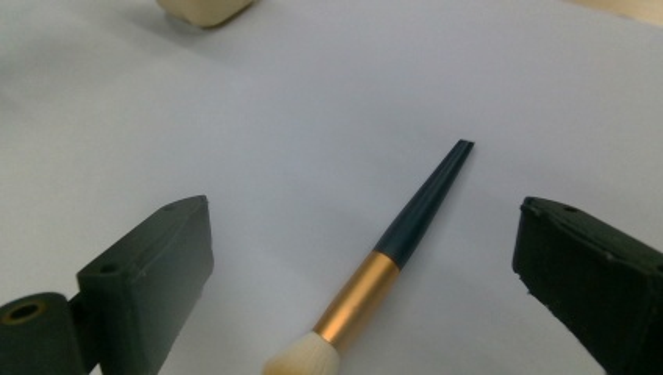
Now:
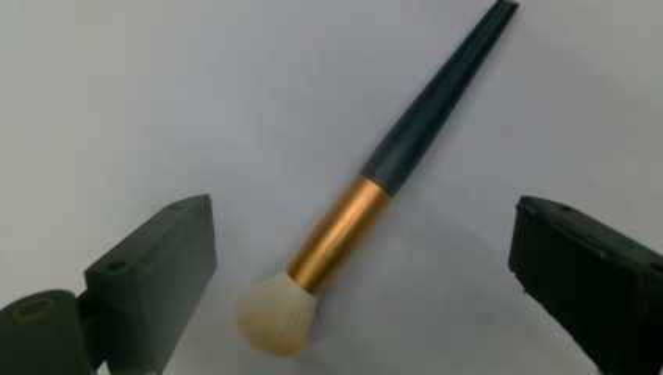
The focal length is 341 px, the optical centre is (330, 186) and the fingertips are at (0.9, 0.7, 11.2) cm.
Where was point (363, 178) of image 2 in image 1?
[376, 253]
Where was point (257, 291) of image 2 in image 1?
[285, 350]
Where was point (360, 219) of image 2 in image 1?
[374, 285]
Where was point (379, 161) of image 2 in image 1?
[387, 241]
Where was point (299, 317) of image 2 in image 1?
[325, 365]
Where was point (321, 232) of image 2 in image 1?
[341, 297]
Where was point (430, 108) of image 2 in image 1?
[423, 203]
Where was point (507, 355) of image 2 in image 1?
out of view
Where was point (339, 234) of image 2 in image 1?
[358, 296]
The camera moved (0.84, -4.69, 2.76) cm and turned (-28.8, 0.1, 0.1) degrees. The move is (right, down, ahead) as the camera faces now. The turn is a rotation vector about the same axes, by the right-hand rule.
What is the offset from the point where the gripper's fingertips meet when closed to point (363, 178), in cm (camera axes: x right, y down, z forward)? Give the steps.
Match in image 1: (376, 253)
Lens distortion: small
Corrected for the turn = (376, 253) rotated by (28.8, -0.1, -0.1) degrees = (377, 77)
Shift in y = 77 - 178 = -101 px
Pixels from centre = 77 - 186 = -109 px
Depth = (focal length * move down - pixels from centre * move ahead) / shift = (341 * (-4.69) - (-109) * 2.76) / (-101) = (-1599.29 - (-300.84)) / (-101) = -1298.45 / (-101) = 12.9 cm
Right of the camera = (x - centre x) * depth / focal length = (363 - 330) * 12.9 / 341 = 1.2 cm
Down from the camera = (y - centre y) * depth / focal length = (178 - 186) * 12.9 / 341 = -0.3 cm
Offset = (right, down, depth) - fingertips = (1.2, -0.3, 12.9) - (0.9, 0.7, 11.2) = (0.3, -1.0, 1.7) cm
Would the fingertips close on that exact spot? no
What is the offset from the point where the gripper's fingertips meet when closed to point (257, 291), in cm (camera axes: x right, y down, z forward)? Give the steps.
Match in image 1: (285, 350)
Lens distortion: small
Corrected for the turn = (285, 350) rotated by (28.8, -0.1, -0.1) degrees = (289, 168)
Shift in y = 168 - 291 = -123 px
Pixels from centre = 168 - 186 = -18 px
Depth = (focal length * move down - pixels from centre * move ahead) / shift = (341 * (-4.69) - (-18) * 2.76) / (-123) = (-1599.29 - (-49.68)) / (-123) = -1549.61 / (-123) = 12.6 cm
Right of the camera = (x - centre x) * depth / focal length = (257 - 330) * 12.6 / 341 = -2.7 cm
Down from the camera = (y - centre y) * depth / focal length = (291 - 186) * 12.6 / 341 = 3.9 cm
Offset = (right, down, depth) - fingertips = (-2.7, 3.9, 12.6) - (0.9, 0.7, 11.2) = (-3.6, 3.2, 1.4) cm
Would the fingertips close on that exact spot? no
